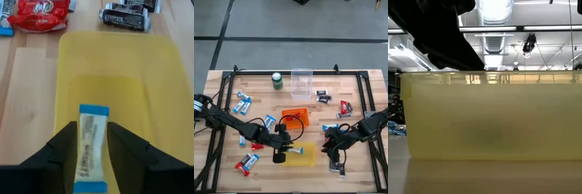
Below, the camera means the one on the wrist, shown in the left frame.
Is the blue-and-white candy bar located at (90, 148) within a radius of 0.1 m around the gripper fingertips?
yes
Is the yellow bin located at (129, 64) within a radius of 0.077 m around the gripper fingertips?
no
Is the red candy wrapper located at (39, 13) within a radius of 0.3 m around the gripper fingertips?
yes
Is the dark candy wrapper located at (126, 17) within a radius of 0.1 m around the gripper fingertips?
no
